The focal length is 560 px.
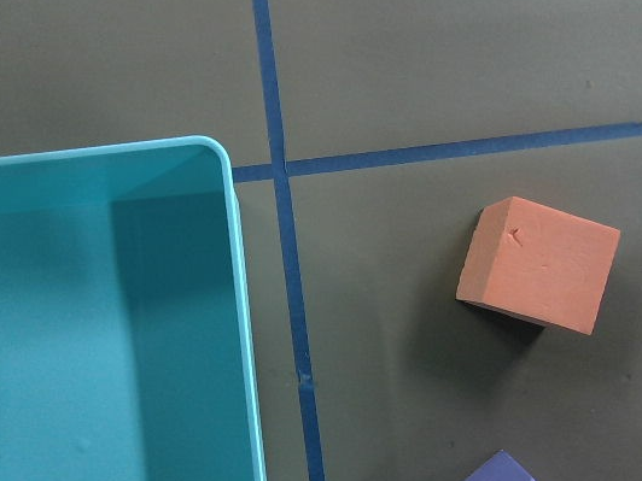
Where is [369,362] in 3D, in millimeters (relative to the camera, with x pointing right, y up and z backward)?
(31, -79, -359)

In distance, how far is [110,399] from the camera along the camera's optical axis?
35.2 cm

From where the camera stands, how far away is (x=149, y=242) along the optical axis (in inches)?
14.08

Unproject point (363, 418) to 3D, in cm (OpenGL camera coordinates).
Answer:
(2.8, -11.5, -35.8)

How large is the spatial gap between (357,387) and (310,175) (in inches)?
5.52

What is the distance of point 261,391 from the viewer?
35.6cm

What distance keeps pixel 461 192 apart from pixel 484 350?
104 millimetres

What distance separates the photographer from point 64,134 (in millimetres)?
360

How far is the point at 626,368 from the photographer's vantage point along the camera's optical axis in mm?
364

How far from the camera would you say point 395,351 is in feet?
1.18

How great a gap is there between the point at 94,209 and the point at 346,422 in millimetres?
211

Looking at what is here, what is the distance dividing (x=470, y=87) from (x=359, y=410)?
222mm

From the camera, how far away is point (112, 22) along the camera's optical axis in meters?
0.36

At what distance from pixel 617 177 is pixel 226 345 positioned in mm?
277

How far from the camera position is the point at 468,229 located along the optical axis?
365 mm

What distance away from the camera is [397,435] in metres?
0.36

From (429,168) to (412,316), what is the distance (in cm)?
9.7

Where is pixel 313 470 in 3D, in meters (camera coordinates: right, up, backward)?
(-0.005, -0.148, -0.355)
